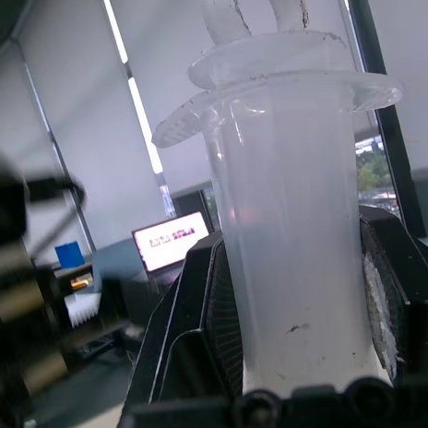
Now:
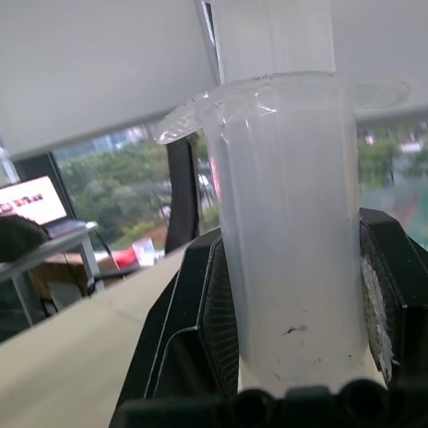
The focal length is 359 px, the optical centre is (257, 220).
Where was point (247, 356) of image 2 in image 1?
moved
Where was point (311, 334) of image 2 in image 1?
moved
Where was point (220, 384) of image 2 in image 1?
on the gripper
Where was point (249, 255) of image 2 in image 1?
moved
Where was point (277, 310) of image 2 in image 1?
moved
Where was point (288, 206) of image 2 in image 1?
moved
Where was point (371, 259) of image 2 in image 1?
on the gripper
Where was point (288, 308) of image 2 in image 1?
moved
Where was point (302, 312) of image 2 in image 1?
moved
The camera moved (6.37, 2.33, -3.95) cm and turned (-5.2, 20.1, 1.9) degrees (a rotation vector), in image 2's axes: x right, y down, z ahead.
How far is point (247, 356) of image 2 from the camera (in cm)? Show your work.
Match in image 1: it moved, so can't triangulate
Estimated depth: about 8.8 cm
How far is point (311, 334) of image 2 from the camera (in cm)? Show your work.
Match in image 1: it moved, so can't triangulate
Estimated depth: about 8.2 cm
